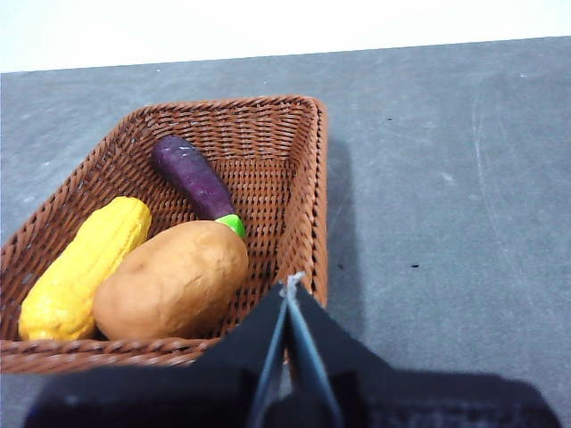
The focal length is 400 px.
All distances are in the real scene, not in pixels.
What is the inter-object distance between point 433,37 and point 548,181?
1.381 ft

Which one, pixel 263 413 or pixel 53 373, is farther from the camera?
pixel 53 373

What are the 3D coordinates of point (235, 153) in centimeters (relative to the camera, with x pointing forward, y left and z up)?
(40.3, 5.8, 5.9)

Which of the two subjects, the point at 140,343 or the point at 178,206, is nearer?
the point at 140,343

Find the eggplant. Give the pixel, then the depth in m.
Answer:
(193, 178), 0.312 m

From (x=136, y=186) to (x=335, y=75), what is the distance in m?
0.374

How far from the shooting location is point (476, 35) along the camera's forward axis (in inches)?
26.27

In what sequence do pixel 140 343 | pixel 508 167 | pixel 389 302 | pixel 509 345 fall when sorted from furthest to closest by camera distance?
pixel 508 167
pixel 389 302
pixel 509 345
pixel 140 343

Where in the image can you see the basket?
(303, 170)

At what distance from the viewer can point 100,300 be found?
0.676ft

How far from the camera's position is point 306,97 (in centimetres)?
38.1

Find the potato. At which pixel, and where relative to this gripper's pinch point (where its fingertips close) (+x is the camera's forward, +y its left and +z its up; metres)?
(170, 281), offset (0.072, 0.062, -0.009)

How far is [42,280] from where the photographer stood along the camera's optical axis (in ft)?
0.730

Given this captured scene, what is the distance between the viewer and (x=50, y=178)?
432mm

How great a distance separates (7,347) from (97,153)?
0.188 meters

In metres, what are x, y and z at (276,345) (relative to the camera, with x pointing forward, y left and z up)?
(0.094, 0.004, -0.031)

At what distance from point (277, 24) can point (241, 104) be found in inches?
14.48

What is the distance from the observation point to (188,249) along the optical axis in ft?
0.716

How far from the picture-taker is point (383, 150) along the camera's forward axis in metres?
0.420

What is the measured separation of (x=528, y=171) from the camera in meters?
0.365
